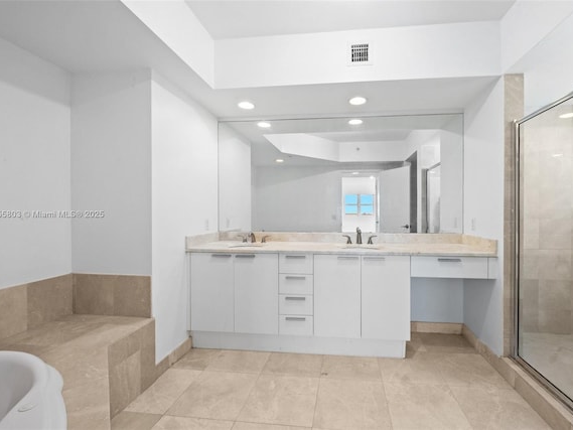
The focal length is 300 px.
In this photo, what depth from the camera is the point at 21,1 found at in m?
1.45

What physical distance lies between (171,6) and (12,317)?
202cm

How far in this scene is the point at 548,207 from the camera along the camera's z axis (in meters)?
1.95

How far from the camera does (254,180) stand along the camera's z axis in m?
3.25

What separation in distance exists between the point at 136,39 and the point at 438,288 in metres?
3.14

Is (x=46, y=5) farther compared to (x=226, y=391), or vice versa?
(x=226, y=391)

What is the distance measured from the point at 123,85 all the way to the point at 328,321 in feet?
7.60

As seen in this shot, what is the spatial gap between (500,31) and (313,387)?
9.12 feet

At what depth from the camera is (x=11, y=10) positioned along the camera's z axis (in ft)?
4.95

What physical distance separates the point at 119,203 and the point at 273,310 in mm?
1416

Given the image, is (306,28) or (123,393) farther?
(306,28)

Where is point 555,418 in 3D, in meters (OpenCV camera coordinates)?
(1.43, 1.08, 1.57)

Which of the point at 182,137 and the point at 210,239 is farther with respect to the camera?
the point at 210,239

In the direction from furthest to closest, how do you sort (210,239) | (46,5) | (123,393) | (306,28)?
(210,239) > (306,28) > (123,393) > (46,5)

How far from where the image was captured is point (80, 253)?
2198mm

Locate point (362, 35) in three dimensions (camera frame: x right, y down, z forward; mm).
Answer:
(556, -1314, 2212)

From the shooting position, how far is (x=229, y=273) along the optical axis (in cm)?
259

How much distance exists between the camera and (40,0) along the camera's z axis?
56.8 inches

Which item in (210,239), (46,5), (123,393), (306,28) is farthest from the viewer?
(210,239)

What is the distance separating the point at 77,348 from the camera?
162 centimetres

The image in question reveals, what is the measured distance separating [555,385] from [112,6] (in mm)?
3151

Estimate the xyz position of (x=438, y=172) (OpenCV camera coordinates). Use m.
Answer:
(1.48, -0.41, 2.91)

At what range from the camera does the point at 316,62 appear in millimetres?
2270
